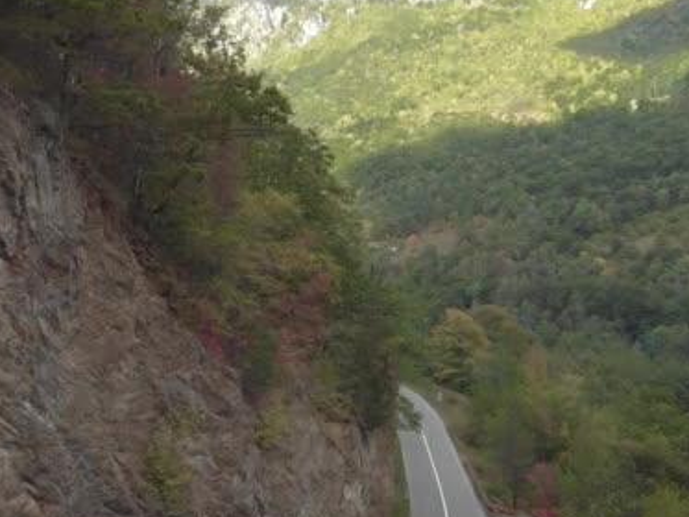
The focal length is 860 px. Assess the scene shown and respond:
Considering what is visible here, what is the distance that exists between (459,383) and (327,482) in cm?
4645

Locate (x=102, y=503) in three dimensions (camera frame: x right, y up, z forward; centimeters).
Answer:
(-332, -336, 1213)

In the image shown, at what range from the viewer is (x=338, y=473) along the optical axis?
22330 millimetres

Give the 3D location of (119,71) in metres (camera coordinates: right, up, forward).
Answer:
(-4.16, 3.47, 16.07)

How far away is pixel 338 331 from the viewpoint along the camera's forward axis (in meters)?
24.5

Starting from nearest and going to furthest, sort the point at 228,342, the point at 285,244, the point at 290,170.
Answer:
1. the point at 228,342
2. the point at 285,244
3. the point at 290,170

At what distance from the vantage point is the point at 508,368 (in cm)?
5495

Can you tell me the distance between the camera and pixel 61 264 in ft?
44.5

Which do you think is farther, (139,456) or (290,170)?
(290,170)

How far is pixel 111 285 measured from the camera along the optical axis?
14.8m

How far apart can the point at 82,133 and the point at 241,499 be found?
23.7ft

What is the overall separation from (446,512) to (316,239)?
15703mm

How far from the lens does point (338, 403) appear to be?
24.1m

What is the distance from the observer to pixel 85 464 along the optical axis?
1214 cm

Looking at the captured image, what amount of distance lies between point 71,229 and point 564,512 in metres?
28.6

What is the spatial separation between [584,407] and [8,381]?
45695mm

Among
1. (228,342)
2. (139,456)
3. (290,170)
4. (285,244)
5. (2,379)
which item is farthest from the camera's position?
(290,170)

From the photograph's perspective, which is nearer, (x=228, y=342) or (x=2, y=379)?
(x=2, y=379)

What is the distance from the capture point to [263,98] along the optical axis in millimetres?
18974

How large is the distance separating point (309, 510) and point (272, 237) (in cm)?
729

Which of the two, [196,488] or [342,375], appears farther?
[342,375]

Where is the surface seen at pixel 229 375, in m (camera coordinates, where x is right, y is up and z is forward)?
(-2.27, -2.34, 17.37)

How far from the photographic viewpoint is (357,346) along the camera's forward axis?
85.3ft
